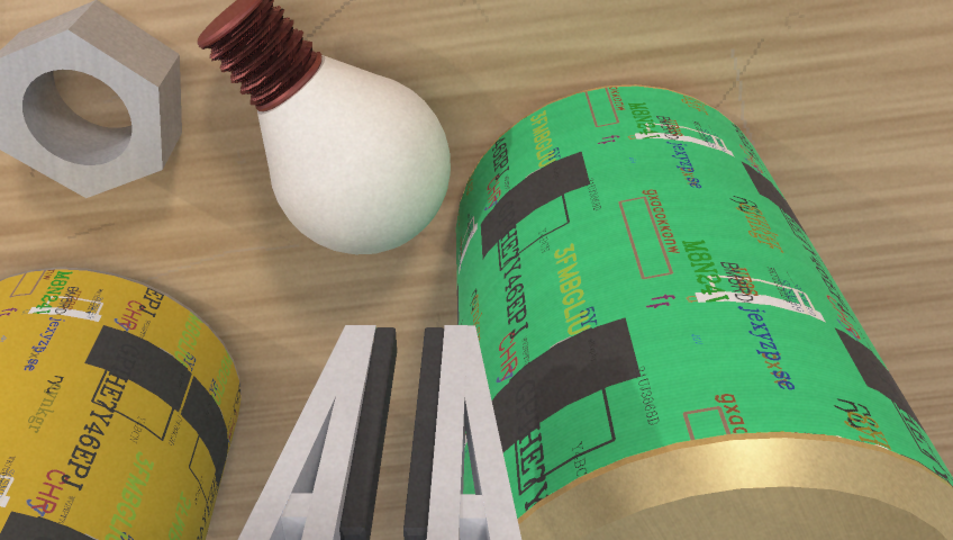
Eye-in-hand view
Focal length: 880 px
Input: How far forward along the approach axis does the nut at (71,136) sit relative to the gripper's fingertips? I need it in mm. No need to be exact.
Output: 84 mm
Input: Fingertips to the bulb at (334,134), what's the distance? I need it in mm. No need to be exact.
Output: 67 mm
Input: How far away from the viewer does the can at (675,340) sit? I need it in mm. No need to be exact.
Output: 121 mm
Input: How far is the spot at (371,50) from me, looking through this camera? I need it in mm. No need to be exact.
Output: 186 mm
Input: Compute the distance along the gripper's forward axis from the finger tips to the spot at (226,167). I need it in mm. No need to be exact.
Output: 94 mm
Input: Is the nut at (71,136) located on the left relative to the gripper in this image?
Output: Yes
